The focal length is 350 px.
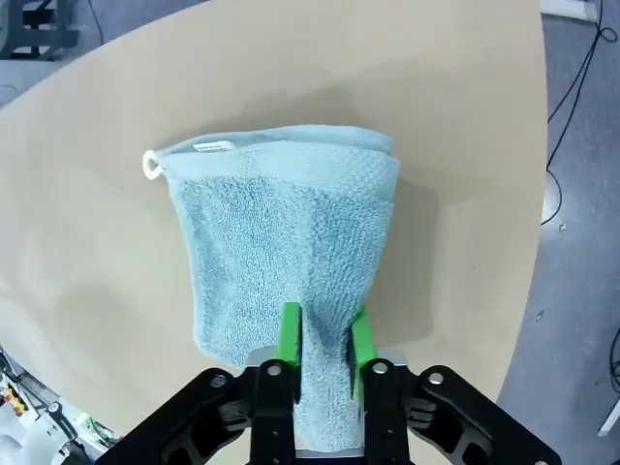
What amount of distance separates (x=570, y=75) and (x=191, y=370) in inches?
46.86

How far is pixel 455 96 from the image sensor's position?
0.175 meters

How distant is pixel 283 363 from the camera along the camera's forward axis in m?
0.109

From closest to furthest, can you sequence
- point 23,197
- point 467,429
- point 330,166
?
1. point 467,429
2. point 330,166
3. point 23,197

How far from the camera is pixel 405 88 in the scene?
18.3 centimetres

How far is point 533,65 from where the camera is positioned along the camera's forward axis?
152 mm

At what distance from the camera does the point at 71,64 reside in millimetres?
261

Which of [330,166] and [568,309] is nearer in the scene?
[330,166]

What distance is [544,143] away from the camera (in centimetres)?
16.6

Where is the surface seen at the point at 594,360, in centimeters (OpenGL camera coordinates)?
(114.8, -48.7, -103.7)

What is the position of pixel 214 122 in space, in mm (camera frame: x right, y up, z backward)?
(-68, 83, -231)

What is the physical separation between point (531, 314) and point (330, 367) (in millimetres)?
1232

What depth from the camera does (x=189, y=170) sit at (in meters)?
0.206

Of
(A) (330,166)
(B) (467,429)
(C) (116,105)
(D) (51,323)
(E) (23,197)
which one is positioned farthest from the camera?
(D) (51,323)

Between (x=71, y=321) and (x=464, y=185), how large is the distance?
0.518m

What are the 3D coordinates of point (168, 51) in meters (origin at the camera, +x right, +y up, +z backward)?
(-0.109, 0.143, -0.223)

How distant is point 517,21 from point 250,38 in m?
0.166

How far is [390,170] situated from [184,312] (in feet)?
0.801

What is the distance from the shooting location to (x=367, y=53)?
0.600 ft

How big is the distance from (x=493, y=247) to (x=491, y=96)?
0.091 meters

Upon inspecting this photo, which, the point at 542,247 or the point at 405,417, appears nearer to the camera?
the point at 405,417

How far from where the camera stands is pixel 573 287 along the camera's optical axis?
990 millimetres

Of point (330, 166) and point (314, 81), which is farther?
point (314, 81)
